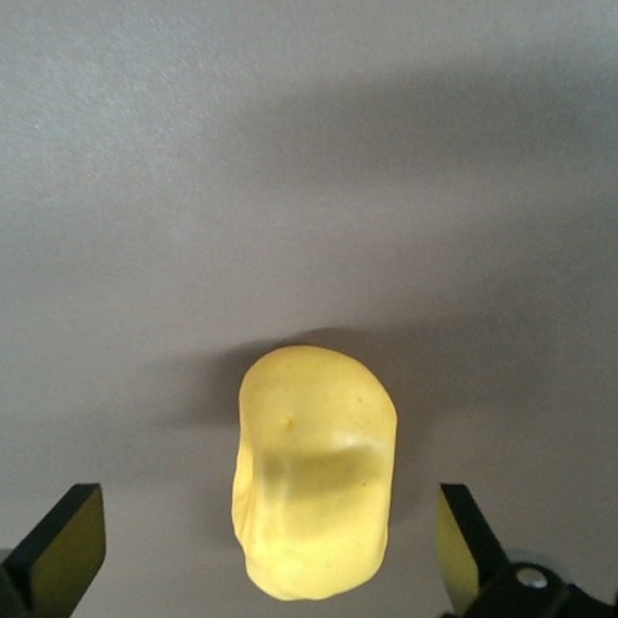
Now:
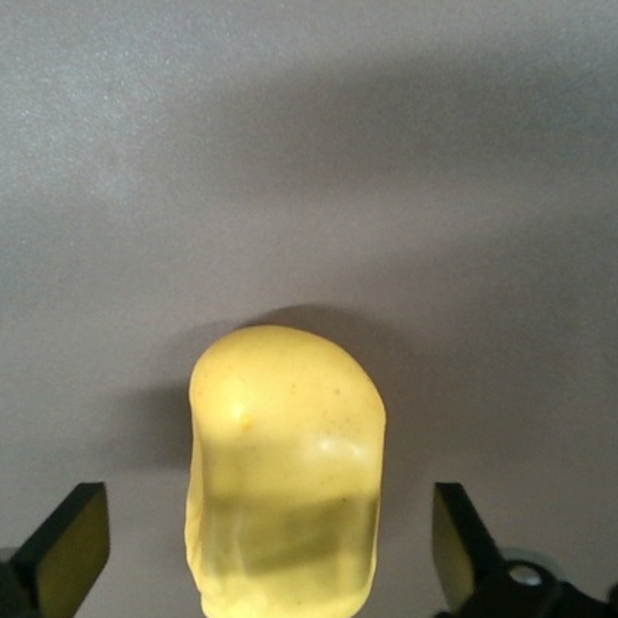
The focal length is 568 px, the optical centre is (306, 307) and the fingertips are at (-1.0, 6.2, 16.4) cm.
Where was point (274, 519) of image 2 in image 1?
[309, 500]
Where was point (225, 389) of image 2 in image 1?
[271, 396]
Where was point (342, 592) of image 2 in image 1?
[362, 558]
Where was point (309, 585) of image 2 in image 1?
[335, 553]
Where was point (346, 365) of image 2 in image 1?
[368, 379]
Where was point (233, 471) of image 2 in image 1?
[276, 460]
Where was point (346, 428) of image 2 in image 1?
[367, 428]
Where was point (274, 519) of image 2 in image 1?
[309, 500]
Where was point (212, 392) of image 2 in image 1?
[260, 398]
